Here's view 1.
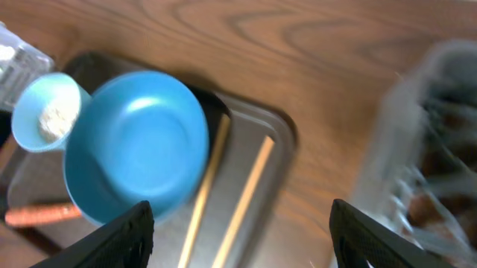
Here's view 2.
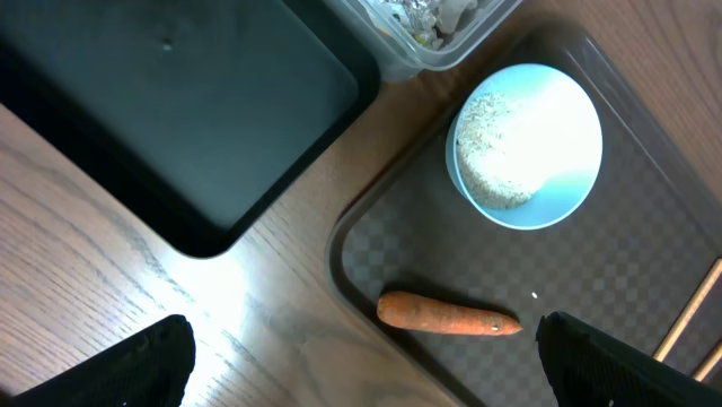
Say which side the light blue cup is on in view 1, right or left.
left
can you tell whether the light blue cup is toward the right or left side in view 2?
right
